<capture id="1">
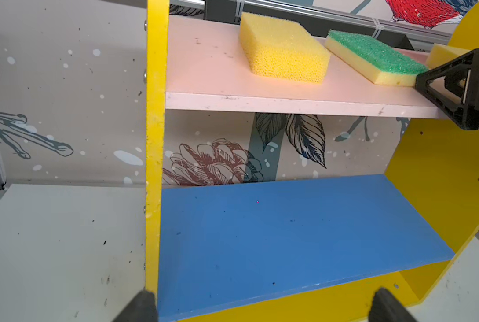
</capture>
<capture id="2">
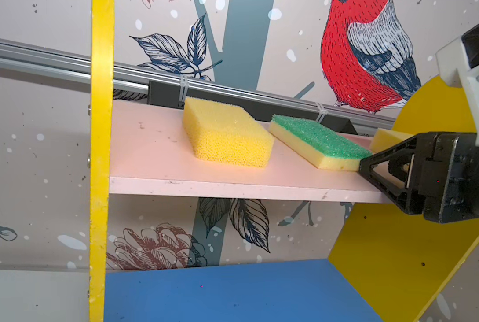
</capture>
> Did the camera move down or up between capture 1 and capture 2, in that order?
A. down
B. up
B
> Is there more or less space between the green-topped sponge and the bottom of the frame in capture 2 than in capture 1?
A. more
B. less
B
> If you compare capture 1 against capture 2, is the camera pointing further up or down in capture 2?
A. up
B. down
A
